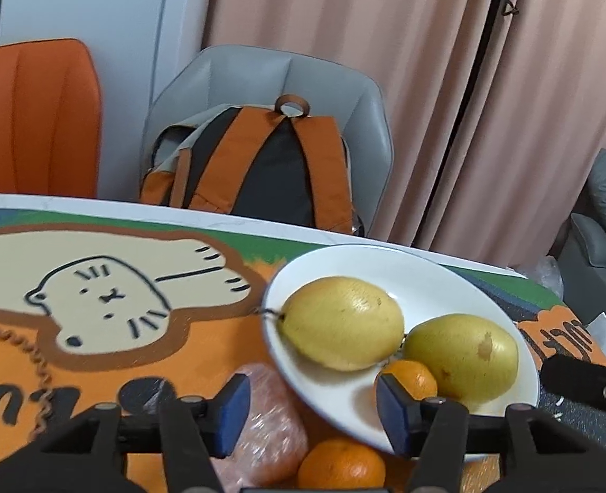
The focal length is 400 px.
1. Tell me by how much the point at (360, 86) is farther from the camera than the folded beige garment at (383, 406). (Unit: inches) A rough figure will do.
can't see any folded beige garment
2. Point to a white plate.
(372, 263)
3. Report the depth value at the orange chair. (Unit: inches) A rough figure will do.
about 27 inches
